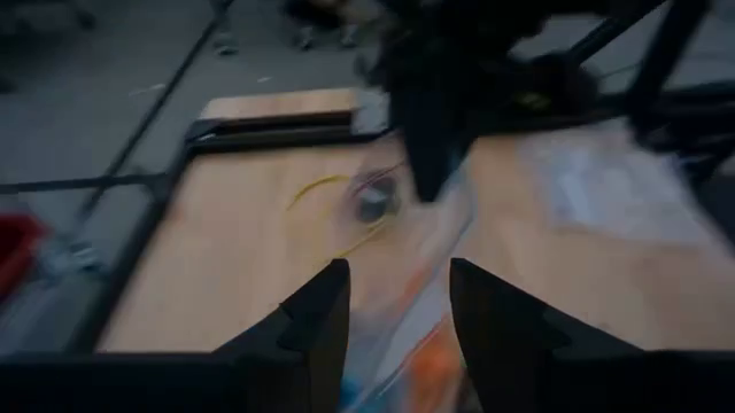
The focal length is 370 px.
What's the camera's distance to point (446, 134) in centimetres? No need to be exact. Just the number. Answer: 19
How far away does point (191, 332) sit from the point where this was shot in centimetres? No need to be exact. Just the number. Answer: 41
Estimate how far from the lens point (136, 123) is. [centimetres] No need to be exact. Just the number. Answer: 213
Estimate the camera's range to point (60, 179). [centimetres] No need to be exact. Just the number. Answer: 182
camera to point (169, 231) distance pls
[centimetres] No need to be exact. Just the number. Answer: 52
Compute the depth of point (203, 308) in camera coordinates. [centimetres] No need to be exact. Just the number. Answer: 43
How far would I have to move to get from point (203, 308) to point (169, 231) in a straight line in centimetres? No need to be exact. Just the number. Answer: 15
